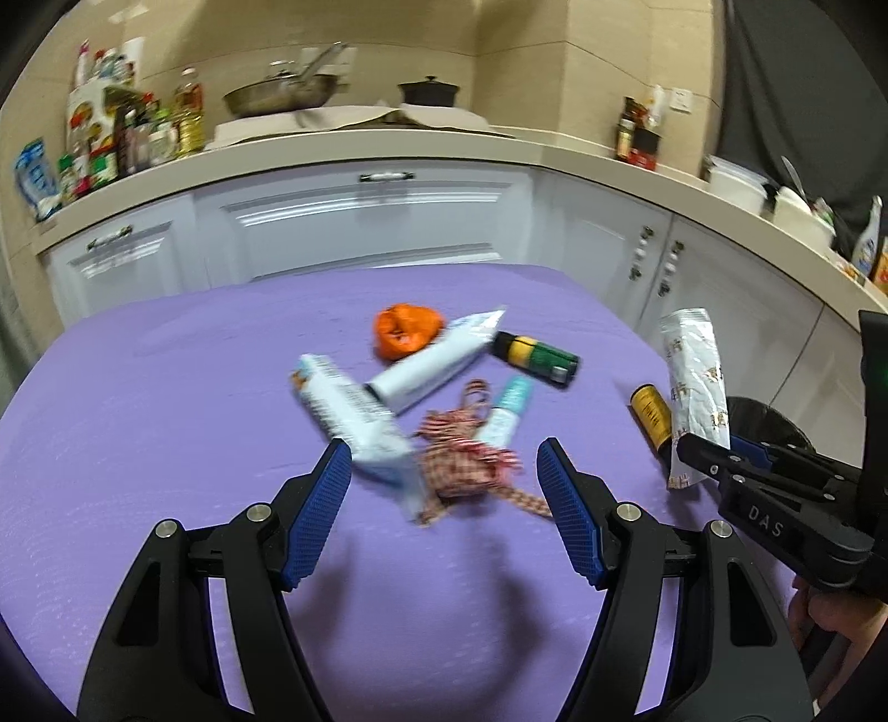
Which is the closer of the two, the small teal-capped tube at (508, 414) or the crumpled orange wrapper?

The small teal-capped tube.

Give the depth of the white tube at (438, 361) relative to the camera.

Around 0.230 m.

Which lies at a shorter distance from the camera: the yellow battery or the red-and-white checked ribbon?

The red-and-white checked ribbon.

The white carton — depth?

Around 0.188 m.

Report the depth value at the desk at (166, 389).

Around 0.214 m.

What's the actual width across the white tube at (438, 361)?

Around 0.029 m.

